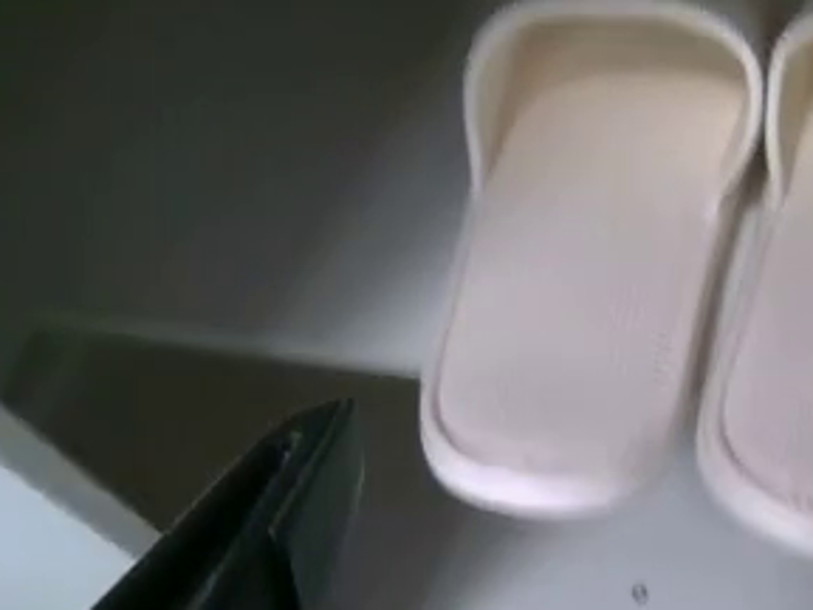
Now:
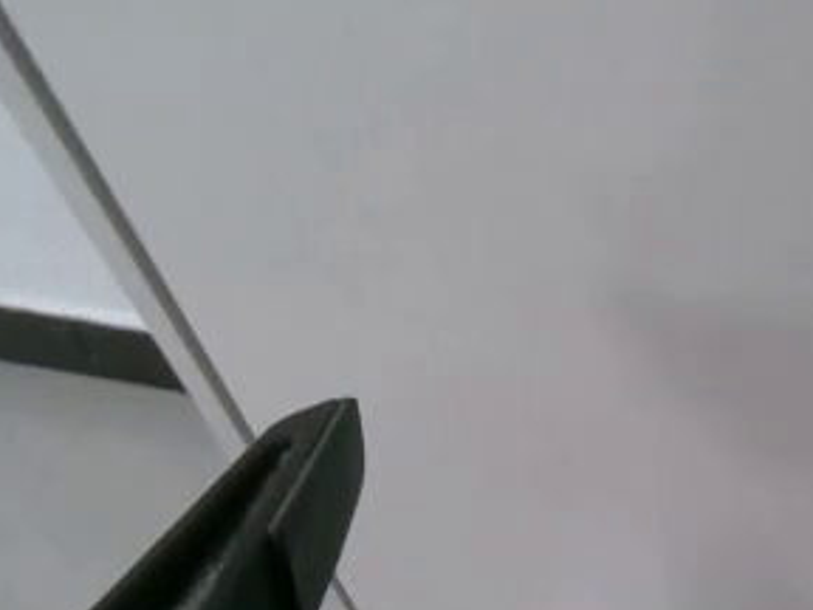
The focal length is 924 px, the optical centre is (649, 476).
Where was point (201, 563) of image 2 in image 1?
on the gripper
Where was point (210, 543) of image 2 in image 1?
on the gripper
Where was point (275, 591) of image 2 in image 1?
on the gripper
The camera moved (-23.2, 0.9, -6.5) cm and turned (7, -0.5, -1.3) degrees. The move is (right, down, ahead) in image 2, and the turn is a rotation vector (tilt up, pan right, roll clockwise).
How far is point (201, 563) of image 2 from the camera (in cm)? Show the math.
In image 1: it moves with the camera, so can't triangulate
Estimated depth ~ 10.2 cm
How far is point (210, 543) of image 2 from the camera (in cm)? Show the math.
In image 1: it moves with the camera, so can't triangulate
Estimated depth ~ 10.4 cm
